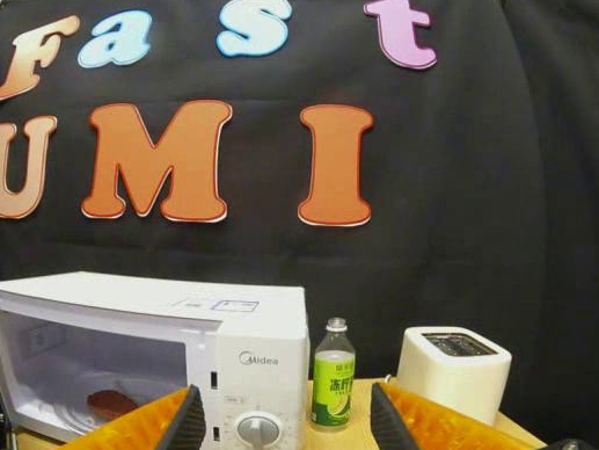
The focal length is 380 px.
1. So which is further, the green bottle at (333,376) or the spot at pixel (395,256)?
the spot at pixel (395,256)
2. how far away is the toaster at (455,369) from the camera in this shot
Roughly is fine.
40 cm
